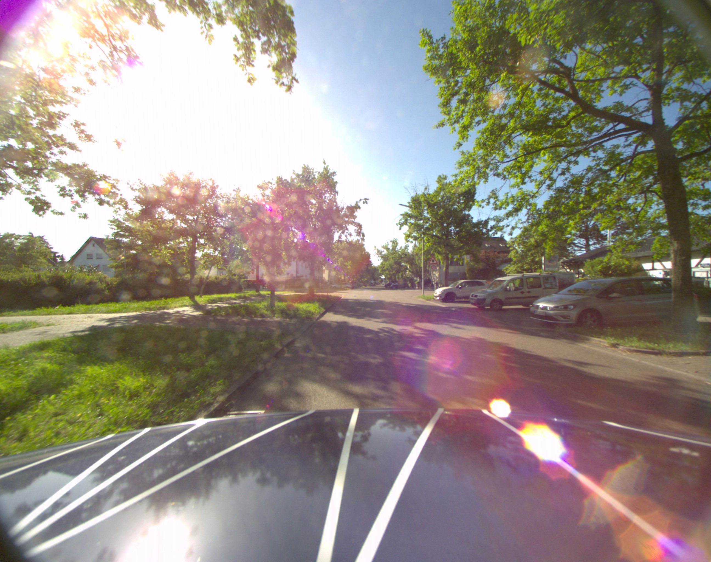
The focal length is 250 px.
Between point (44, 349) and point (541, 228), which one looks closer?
point (44, 349)

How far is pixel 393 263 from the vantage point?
5150 centimetres

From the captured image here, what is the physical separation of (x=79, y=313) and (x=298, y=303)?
10492 millimetres

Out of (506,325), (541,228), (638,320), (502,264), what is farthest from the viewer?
(502,264)

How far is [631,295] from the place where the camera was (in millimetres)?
7693

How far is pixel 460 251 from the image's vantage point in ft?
64.7

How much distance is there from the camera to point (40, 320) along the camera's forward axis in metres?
10.2

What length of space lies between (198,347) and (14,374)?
2.55 metres

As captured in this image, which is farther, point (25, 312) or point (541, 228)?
point (25, 312)

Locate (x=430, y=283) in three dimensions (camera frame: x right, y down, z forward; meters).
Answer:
(14.38, -0.06, 48.87)

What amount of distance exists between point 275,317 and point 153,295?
19489 millimetres

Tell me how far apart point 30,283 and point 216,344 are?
18974 mm

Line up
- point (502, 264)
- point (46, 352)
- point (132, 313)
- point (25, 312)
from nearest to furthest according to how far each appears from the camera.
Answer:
point (46, 352)
point (132, 313)
point (25, 312)
point (502, 264)

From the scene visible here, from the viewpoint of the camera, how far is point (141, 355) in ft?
16.2

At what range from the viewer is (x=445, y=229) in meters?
19.7

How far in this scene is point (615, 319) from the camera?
24.1 feet

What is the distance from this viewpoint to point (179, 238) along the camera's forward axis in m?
15.7

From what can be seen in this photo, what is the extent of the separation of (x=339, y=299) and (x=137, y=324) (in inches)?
578

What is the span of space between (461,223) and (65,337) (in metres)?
20.7

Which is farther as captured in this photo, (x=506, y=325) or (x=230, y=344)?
(x=506, y=325)

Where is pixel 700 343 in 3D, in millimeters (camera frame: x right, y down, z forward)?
(7830, 1348, 5682)

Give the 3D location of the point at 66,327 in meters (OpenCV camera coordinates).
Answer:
(-9.67, 1.45, 8.31)

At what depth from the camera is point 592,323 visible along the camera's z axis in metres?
7.34
